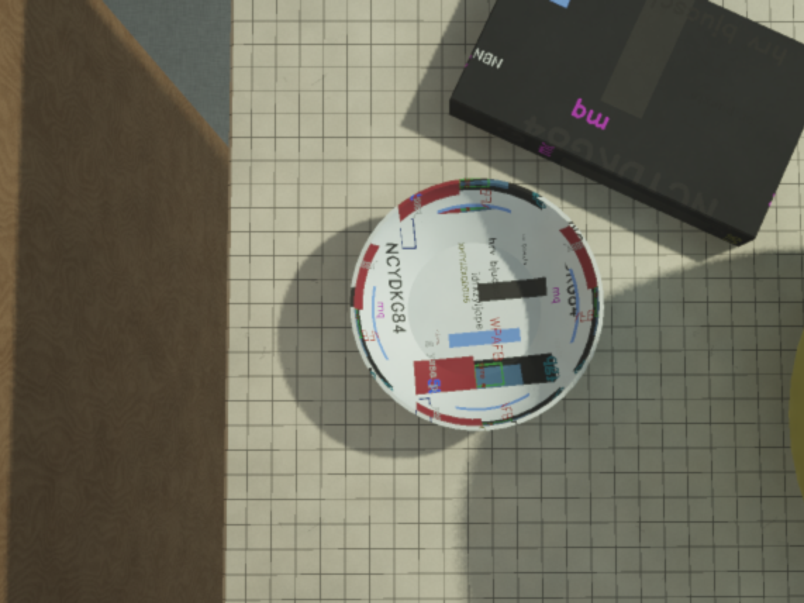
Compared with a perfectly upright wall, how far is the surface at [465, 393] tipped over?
51°

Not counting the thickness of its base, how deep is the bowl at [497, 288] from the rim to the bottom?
27 mm

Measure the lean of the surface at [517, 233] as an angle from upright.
51°

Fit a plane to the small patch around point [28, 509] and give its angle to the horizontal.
90°

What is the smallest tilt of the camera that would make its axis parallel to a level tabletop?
83°

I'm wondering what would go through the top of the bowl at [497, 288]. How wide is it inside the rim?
106 mm

